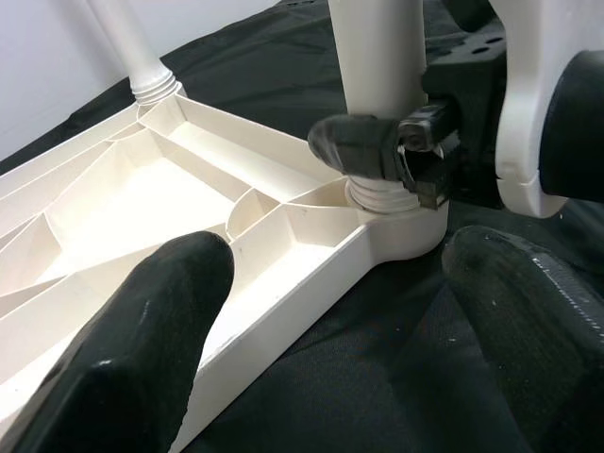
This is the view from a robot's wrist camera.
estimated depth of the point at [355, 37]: 16 centimetres
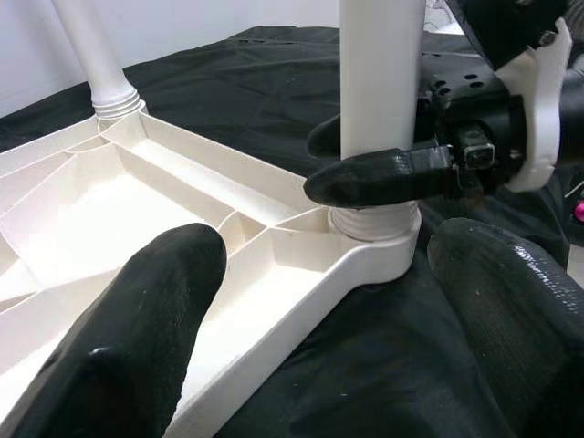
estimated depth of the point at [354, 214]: 21 centimetres
